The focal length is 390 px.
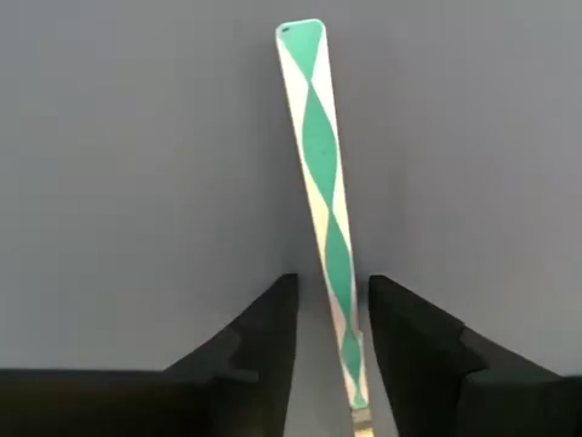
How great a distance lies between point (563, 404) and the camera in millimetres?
39

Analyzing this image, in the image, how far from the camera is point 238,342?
6.6 centimetres

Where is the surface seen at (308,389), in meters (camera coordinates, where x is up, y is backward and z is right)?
(-0.046, -0.105, 0.005)

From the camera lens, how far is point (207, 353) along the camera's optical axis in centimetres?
6.3

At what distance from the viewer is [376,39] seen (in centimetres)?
8.6

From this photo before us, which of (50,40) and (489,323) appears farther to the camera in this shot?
(489,323)

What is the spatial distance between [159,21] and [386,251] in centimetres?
7.3

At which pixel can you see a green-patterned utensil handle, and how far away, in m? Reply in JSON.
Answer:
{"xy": [321, 182], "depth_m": 0.084}

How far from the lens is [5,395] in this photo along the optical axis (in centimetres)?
3.5

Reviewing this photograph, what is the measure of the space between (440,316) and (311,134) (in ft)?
0.148

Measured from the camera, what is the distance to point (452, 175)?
0.096 m

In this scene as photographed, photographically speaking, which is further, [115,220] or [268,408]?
[115,220]

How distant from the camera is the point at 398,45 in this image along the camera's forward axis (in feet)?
0.285

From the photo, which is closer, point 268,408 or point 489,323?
point 268,408

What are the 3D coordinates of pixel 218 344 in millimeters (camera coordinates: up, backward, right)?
(-21, -66, -12)

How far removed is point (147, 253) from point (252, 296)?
0.090 ft

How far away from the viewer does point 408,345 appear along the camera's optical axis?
0.077 meters

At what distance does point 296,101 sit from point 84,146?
0.156ft
